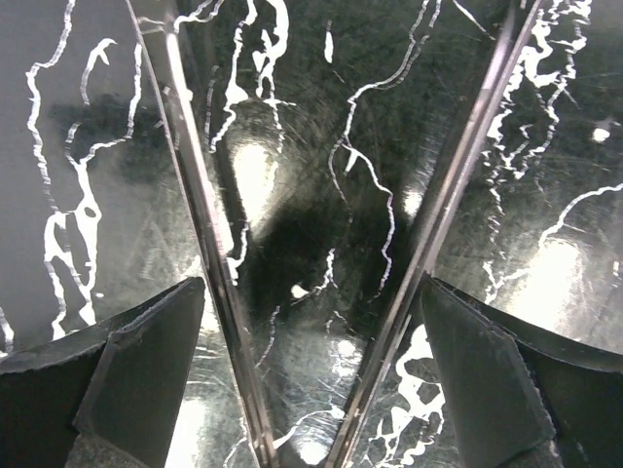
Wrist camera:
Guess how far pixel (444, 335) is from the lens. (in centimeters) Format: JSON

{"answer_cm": 12.4}

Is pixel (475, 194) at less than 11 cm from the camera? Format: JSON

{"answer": false}

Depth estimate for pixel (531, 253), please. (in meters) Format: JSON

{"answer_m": 0.145}

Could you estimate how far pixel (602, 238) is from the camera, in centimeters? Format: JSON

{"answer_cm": 14.1}

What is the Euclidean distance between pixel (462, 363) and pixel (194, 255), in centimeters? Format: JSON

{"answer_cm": 11.2}

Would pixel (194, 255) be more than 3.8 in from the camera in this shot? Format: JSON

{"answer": true}

